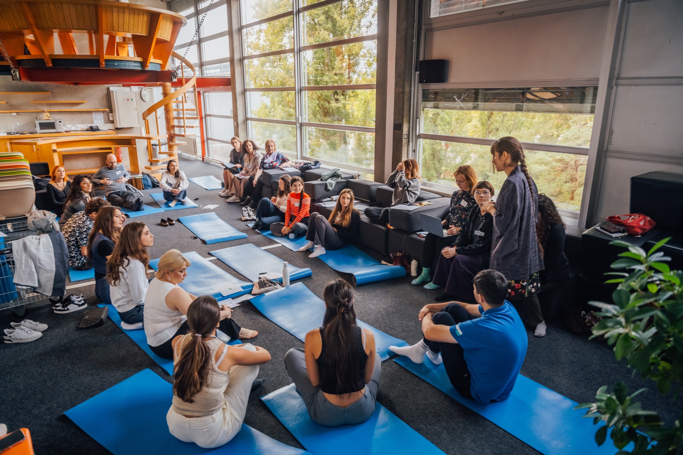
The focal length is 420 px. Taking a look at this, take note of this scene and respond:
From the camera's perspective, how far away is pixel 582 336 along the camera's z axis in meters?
3.93

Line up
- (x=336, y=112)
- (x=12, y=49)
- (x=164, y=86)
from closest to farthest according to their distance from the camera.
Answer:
(x=12, y=49) < (x=336, y=112) < (x=164, y=86)

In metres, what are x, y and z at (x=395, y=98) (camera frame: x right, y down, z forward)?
(0.87, -2.09, 6.84)

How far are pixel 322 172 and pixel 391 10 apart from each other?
9.73 ft

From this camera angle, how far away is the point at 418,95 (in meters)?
6.75

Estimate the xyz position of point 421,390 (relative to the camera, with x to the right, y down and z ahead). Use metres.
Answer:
(0.61, 1.23, 3.19)

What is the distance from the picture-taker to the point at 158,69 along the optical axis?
4.21 m

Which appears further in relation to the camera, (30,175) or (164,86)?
(164,86)

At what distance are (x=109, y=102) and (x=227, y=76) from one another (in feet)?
10.7

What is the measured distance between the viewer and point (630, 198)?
4219mm

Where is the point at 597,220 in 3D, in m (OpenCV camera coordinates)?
(2.97, -0.08, 4.90)

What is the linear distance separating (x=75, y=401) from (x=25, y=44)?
9.97 ft

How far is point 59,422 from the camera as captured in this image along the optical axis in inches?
113

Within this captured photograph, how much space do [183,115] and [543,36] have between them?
35.0 feet

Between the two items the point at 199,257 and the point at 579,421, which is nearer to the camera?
the point at 579,421

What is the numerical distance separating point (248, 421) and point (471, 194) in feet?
10.8

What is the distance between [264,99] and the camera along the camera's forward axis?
1124 centimetres

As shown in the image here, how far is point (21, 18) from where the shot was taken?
2986 mm

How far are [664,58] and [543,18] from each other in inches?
56.7

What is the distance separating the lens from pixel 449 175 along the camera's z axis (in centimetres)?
664

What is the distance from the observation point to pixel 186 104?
15.5 meters

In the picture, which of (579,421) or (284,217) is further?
(284,217)

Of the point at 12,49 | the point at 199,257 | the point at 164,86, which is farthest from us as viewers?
the point at 164,86
